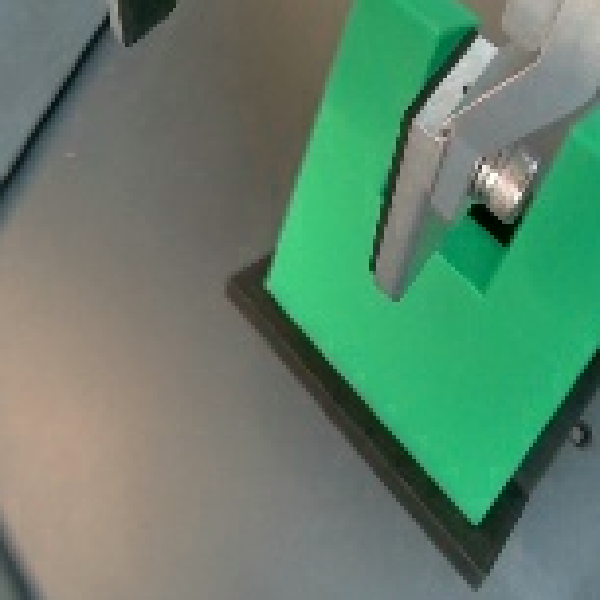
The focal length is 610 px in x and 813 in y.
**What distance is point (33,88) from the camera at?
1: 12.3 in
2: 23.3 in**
1

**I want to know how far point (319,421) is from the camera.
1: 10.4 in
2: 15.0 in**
1

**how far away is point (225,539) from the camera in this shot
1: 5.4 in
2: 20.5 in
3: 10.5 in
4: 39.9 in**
3

